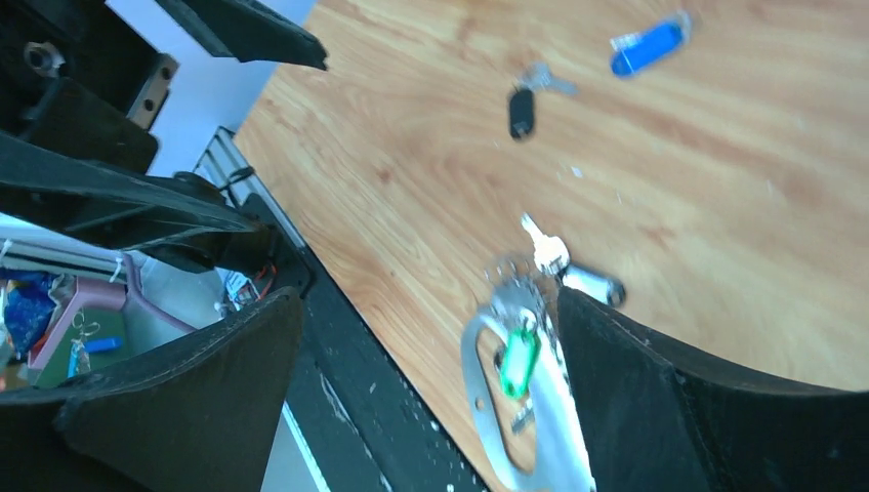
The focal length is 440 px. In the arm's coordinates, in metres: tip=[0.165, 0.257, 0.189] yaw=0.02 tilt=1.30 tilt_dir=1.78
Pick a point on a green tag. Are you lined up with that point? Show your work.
Green tag: pixel (523, 340)
Where the gripper would land if it went straight down: (583, 350)
Error right in the picture ≈ -0.038 m
Error up in the picture ≈ 0.010 m
Picture right, in the arm's axes = (cos(yaw), sin(yaw)) = (cos(0.02), sin(0.02)) = (1.000, 0.020)
Picture up, in the arm's axes = (-sin(yaw), cos(yaw)) = (-0.020, 1.000)
Move = error right × picture right + error up × picture up = -0.038 × (1.000, 0.020) + 0.010 × (-0.020, 1.000) = (-0.038, 0.009) m
New position = tip + move = (0.165, 0.257) + (-0.038, 0.009) = (0.127, 0.266) m
Length of the move = √((-0.038)² + 0.009²) = 0.039 m
Lined up (within 0.02 m)? 0.039 ≥ 0.02, so no
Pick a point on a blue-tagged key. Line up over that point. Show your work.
Blue-tagged key: pixel (647, 46)
Where the gripper would land if it went straight down: (583, 350)
Error right in the picture ≈ 0.075 m
Error up in the picture ≈ 0.206 m
Picture right, in the arm's axes = (cos(yaw), sin(yaw)) = (cos(0.02), sin(0.02)) = (1.000, 0.020)
Picture up, in the arm's axes = (-sin(yaw), cos(yaw)) = (-0.020, 1.000)
Move = error right × picture right + error up × picture up = 0.075 × (1.000, 0.020) + 0.206 × (-0.020, 1.000) = (0.071, 0.207) m
New position = tip + move = (0.165, 0.257) + (0.071, 0.207) = (0.236, 0.464) m
Length of the move = √(0.071² + 0.207²) = 0.219 m
Already lined up (within 0.02 m)? 0.219 ≥ 0.02, so no
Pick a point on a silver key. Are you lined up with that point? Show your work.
Silver key: pixel (550, 248)
Where the gripper would land if it went straight down: (583, 350)
Error right in the picture ≈ -0.015 m
Error up in the picture ≈ 0.074 m
Picture right, in the arm's axes = (cos(yaw), sin(yaw)) = (cos(0.02), sin(0.02)) = (1.000, 0.020)
Picture up, in the arm's axes = (-sin(yaw), cos(yaw)) = (-0.020, 1.000)
Move = error right × picture right + error up × picture up = -0.015 × (1.000, 0.020) + 0.074 × (-0.020, 1.000) = (-0.016, 0.074) m
New position = tip + move = (0.165, 0.257) + (-0.016, 0.074) = (0.149, 0.331) m
Length of the move = √((-0.016)² + 0.074²) = 0.076 m
Lined up (within 0.02 m)? 0.076 ≥ 0.02, so no
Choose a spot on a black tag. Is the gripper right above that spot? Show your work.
Black tag: pixel (520, 110)
Where the gripper would land if it went straight down: (583, 350)
Error right in the picture ≈ -0.025 m
Error up in the picture ≈ 0.197 m
Picture right, in the arm's axes = (cos(yaw), sin(yaw)) = (cos(0.02), sin(0.02)) = (1.000, 0.020)
Picture up, in the arm's axes = (-sin(yaw), cos(yaw)) = (-0.020, 1.000)
Move = error right × picture right + error up × picture up = -0.025 × (1.000, 0.020) + 0.197 × (-0.020, 1.000) = (-0.029, 0.197) m
New position = tip + move = (0.165, 0.257) + (-0.029, 0.197) = (0.136, 0.454) m
Length of the move = √((-0.029)² + 0.197²) = 0.199 m
Lined up (within 0.02 m)? 0.199 ≥ 0.02, so no
